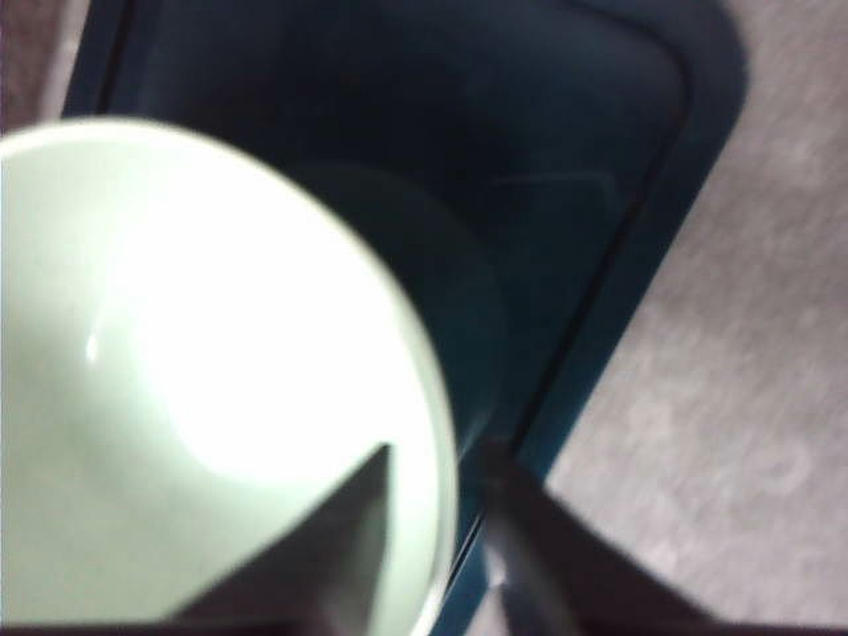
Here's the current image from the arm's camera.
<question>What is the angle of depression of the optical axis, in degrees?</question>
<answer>74°</answer>
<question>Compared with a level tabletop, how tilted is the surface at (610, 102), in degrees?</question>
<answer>2°</answer>
